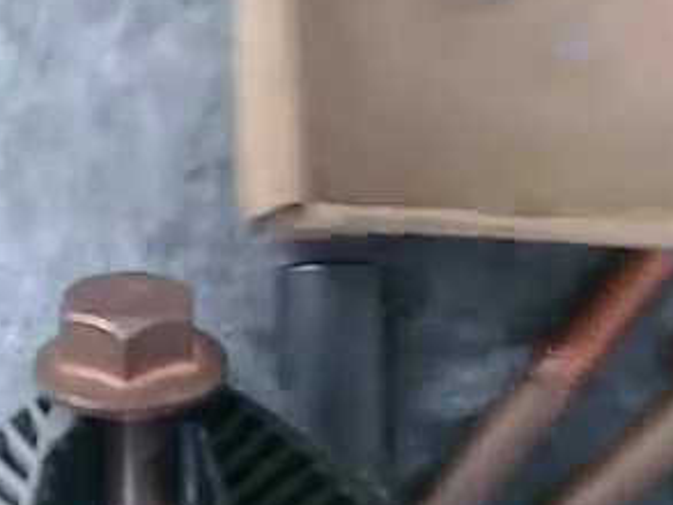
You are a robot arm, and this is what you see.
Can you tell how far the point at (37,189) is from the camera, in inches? Close to 6.2 in.
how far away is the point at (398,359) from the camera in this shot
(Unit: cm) It's 16.4 cm away.
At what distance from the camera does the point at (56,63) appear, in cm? Looks like 15.9 cm.
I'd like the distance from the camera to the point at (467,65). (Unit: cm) Close to 16.5 cm.
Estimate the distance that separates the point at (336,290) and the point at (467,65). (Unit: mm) About 41 mm.
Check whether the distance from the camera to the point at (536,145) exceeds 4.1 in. Yes.
